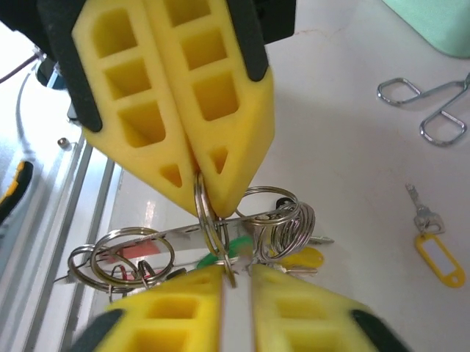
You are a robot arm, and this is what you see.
So in this frame, is the yellow tag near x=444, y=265 off to the right or the left of the gripper?
A: left
B: right
B: right
Which direction must the key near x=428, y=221 be moved, horizontally, to be centred in the photograph?
A: left
B: right
A: left
